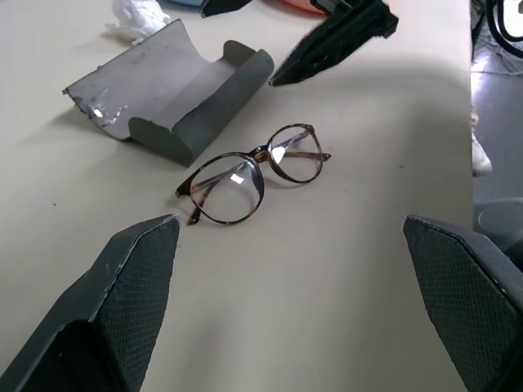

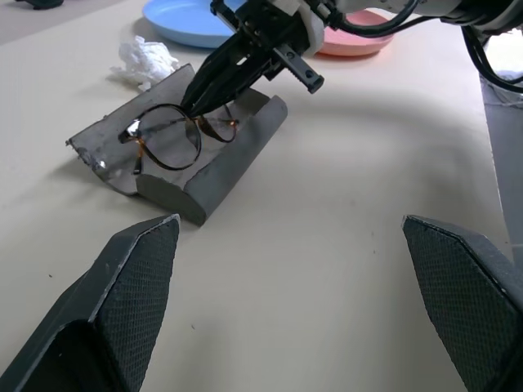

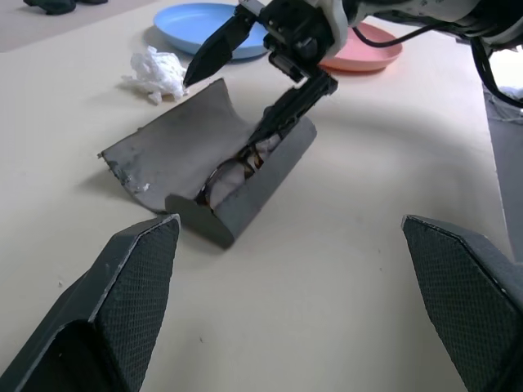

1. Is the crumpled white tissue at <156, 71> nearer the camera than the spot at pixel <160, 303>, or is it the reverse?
the spot at pixel <160, 303>
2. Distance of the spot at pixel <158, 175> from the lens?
26.6cm
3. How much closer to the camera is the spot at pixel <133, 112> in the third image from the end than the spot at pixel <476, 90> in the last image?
19.3cm
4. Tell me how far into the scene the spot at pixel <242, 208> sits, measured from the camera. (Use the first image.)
22.9cm
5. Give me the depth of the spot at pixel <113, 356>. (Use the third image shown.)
6.0cm
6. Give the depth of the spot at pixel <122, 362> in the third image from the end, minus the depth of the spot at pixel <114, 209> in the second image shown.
-16.9cm
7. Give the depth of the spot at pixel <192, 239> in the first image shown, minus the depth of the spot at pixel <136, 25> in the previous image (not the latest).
-27.6cm
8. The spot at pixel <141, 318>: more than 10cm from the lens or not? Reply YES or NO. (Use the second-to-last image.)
NO
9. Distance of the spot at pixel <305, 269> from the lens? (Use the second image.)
21.1cm
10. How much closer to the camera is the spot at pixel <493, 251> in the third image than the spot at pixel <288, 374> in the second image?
9.4cm
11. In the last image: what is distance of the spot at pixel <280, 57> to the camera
26.4cm
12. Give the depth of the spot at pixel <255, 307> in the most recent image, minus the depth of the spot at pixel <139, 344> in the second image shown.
12.5cm
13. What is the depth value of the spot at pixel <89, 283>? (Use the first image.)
6.3cm
